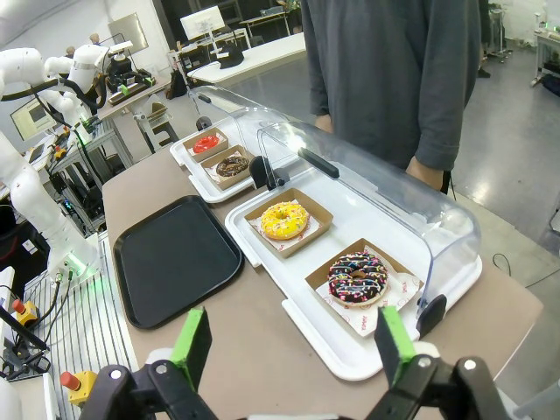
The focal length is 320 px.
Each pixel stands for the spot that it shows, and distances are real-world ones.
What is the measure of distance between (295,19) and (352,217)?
5.141 metres

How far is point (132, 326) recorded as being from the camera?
52.9 cm

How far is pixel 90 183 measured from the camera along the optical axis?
2.563 metres

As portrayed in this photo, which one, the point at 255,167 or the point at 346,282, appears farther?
the point at 255,167

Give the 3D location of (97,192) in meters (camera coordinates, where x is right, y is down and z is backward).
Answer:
(-1.630, -0.211, -2.494)

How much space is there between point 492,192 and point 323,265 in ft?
5.441

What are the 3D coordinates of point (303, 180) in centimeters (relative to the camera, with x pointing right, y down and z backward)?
(5.2, -8.2, -71.8)

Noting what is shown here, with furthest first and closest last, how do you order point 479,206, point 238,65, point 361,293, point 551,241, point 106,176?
point 106,176
point 238,65
point 479,206
point 551,241
point 361,293

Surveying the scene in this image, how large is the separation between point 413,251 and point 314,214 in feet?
0.680

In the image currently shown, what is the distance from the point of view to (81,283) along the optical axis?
0.854 m

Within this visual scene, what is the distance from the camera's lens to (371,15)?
46.9cm

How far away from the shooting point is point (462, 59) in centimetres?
43.0

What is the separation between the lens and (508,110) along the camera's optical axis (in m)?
2.210

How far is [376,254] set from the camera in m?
0.498

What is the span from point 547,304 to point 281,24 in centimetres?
527.6

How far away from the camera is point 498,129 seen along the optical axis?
2040mm

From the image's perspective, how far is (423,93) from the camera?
50.5cm

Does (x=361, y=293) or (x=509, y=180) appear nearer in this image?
(x=361, y=293)

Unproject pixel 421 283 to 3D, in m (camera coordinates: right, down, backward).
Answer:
(0.211, 0.101, -0.436)

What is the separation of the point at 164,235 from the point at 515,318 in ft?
2.393

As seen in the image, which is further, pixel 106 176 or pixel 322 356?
pixel 106 176

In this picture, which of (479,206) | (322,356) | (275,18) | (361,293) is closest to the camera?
(322,356)

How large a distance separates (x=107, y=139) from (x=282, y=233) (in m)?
2.040
